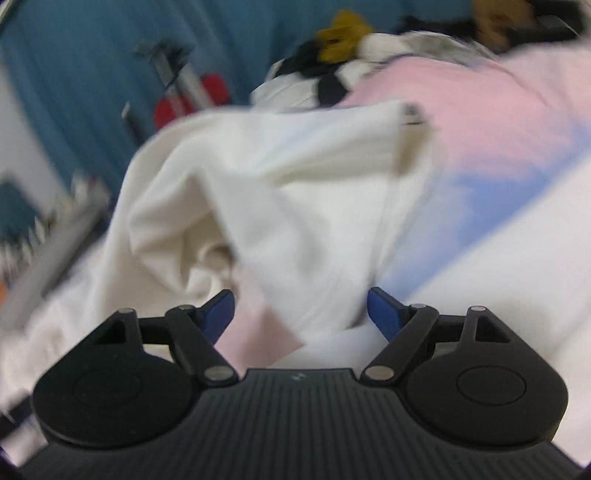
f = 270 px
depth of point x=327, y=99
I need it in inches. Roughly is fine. 30 in, roughly.
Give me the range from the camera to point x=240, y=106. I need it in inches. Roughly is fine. The camera is 48 in from point x=240, y=106.
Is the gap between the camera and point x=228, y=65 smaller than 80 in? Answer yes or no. yes
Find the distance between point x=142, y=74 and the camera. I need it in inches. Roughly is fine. 42 in from the camera.
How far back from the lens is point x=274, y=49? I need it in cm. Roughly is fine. 106 cm from the camera.
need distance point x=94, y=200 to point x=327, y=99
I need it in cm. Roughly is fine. About 146 cm, straight-line.
